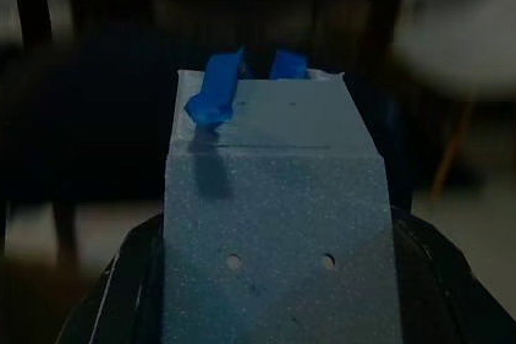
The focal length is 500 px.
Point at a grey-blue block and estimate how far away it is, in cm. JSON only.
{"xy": [281, 282], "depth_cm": 9.2}
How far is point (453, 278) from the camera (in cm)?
8.0
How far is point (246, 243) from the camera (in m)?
0.092
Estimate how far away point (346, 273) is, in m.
0.092
